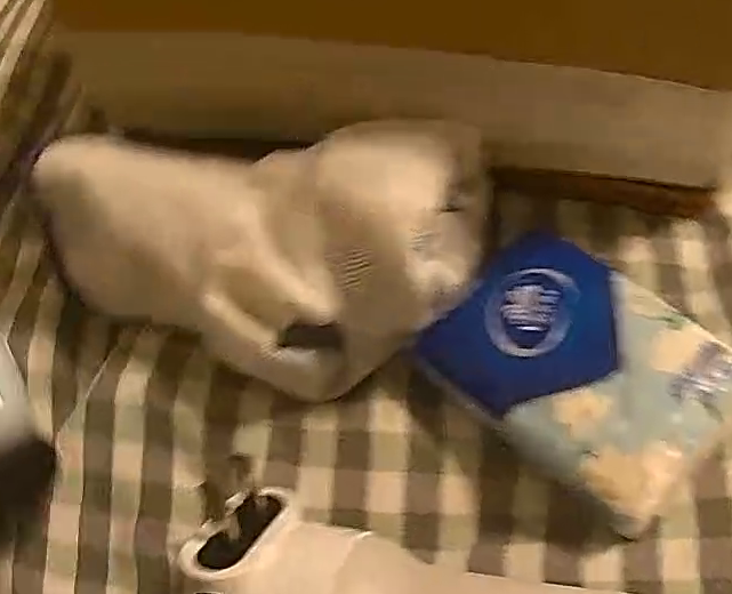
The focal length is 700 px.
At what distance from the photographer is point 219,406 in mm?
190

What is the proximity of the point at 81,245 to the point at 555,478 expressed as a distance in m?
0.145

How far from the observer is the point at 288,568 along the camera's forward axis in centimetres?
13.6

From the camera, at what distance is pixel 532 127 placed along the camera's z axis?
0.622ft

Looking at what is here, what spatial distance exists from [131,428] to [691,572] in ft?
0.494

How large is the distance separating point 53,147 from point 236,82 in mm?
57

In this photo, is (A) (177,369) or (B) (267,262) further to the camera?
(A) (177,369)

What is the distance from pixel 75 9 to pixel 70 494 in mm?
140

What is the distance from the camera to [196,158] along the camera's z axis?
0.192m

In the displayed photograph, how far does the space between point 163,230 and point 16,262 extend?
0.093m

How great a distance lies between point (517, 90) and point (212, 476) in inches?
5.08

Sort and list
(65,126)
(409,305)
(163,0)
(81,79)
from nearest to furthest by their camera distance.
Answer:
(409,305) < (163,0) < (81,79) < (65,126)

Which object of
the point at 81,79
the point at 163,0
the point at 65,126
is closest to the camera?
the point at 163,0

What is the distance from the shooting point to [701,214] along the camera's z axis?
0.685 feet

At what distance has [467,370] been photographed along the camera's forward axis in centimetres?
16.8

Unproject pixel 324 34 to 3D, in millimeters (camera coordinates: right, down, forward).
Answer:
(-13, -69, 178)

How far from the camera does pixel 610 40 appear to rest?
6.16 inches

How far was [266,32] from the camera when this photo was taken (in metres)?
0.182

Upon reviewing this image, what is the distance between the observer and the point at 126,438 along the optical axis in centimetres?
18.6

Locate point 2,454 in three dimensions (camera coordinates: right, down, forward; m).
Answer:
(-0.086, 0.032, 0.145)

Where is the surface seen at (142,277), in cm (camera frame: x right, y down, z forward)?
(-6.2, -0.7, 18.9)

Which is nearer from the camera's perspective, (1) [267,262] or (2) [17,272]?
(1) [267,262]

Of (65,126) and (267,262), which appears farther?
(65,126)
